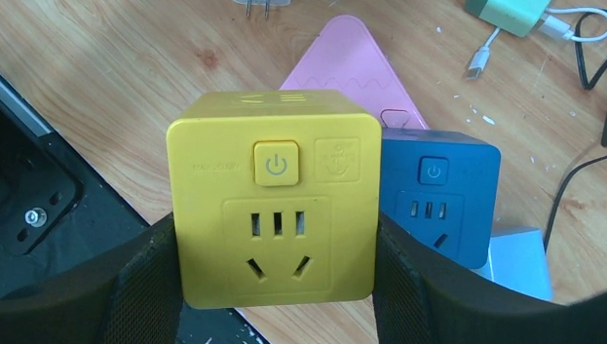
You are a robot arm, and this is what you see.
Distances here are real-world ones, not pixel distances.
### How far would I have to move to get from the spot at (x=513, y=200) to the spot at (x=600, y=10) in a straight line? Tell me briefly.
~5.3 in

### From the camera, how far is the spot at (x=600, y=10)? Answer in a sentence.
I'd say 10.6 in.

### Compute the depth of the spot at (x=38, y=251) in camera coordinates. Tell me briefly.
Around 11.8 in.

